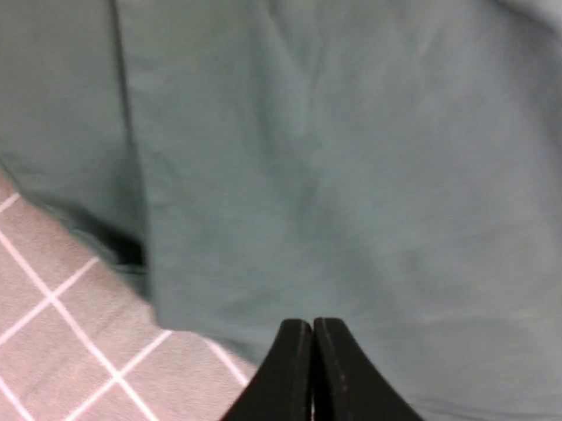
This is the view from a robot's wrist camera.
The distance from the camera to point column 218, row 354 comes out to 9.8 inches.
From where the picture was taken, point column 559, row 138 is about 9.8 inches away.
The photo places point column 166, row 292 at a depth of 9.8 inches.
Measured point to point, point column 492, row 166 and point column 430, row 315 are 3.0 inches apart.
